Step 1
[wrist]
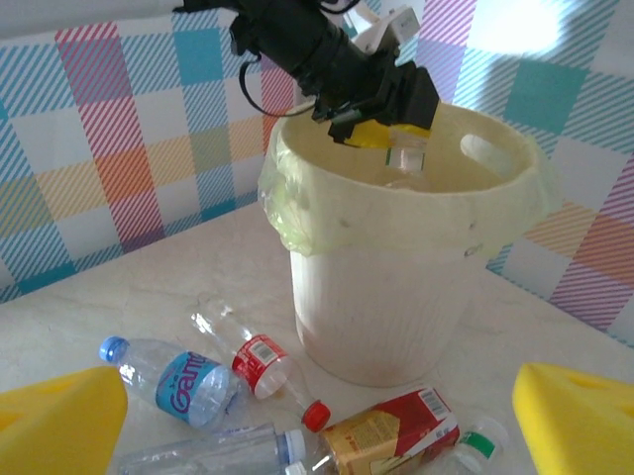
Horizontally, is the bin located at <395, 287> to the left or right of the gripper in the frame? right
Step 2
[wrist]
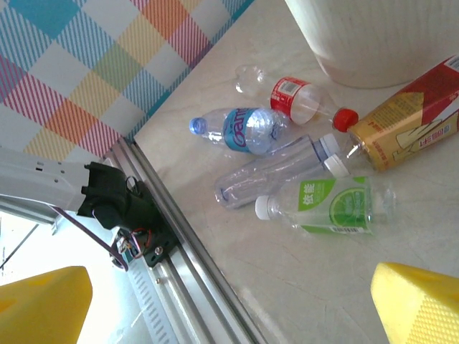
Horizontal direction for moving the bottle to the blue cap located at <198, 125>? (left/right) left
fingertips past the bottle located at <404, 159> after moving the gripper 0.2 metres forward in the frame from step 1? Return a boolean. false
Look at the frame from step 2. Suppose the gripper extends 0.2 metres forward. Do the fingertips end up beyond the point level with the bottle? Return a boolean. false
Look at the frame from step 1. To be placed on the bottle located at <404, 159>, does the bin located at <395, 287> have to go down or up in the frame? up
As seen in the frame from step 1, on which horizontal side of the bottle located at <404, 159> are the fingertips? left
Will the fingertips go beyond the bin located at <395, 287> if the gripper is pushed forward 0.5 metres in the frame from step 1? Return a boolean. true
